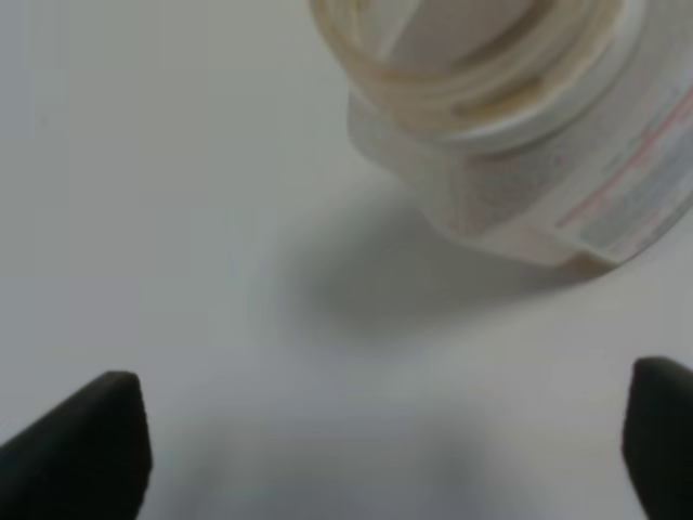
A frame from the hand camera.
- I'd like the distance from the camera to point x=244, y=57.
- 26.3 cm
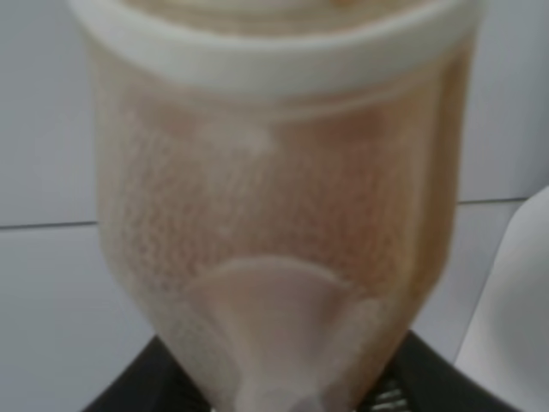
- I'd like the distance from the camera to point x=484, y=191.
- 29.0 cm
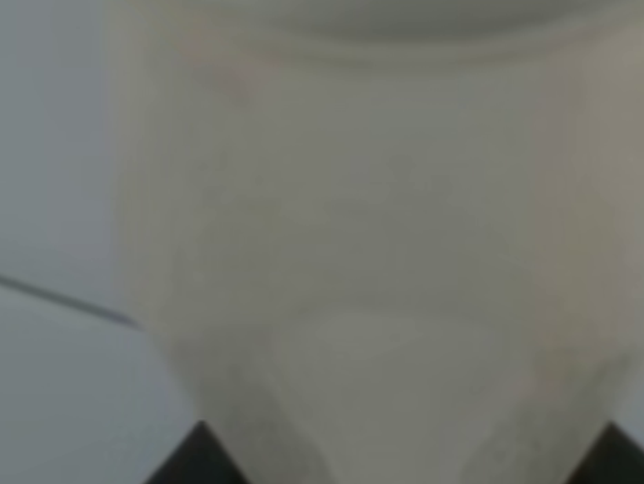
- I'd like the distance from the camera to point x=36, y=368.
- 27.2 cm
